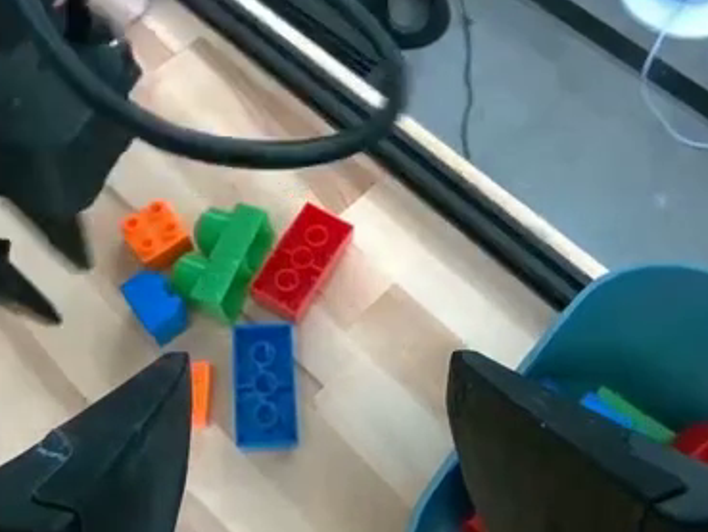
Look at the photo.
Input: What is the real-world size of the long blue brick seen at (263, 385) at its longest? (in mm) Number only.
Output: 68
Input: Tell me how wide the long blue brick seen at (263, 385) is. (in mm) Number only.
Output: 33
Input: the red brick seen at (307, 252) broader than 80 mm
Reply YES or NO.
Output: NO.
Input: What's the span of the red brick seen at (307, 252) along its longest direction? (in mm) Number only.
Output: 68
